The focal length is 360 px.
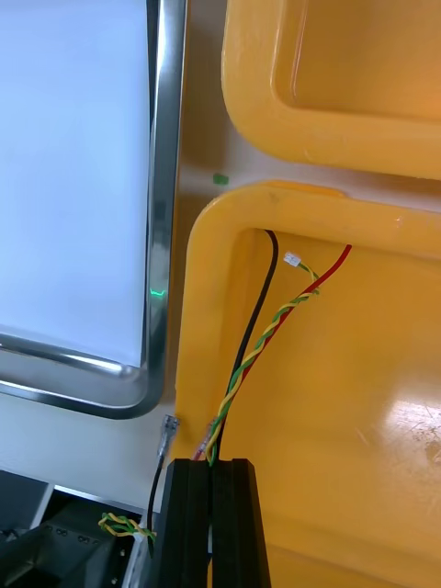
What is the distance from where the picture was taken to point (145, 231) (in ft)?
0.670

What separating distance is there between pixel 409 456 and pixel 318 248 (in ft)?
0.492

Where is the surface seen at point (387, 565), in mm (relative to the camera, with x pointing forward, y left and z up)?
(270, -131, -205)

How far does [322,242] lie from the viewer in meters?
0.187

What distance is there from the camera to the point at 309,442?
0.240 meters

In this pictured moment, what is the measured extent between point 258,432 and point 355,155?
0.632ft

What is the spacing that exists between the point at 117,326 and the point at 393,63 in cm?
20.0

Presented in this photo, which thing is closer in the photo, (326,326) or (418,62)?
(418,62)

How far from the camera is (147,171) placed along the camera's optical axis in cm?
19.0

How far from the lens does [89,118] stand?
0.607ft

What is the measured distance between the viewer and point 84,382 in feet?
0.784

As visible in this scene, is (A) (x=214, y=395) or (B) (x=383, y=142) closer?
(B) (x=383, y=142)

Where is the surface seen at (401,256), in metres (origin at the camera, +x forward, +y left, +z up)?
(0.181, -0.095, 0.019)

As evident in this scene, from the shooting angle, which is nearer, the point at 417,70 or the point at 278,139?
the point at 278,139

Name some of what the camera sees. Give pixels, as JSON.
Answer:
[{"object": "cable", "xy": [265, 341]}]

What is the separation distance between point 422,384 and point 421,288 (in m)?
0.060

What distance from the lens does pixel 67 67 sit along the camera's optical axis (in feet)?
0.581

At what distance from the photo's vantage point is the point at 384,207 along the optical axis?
0.373ft
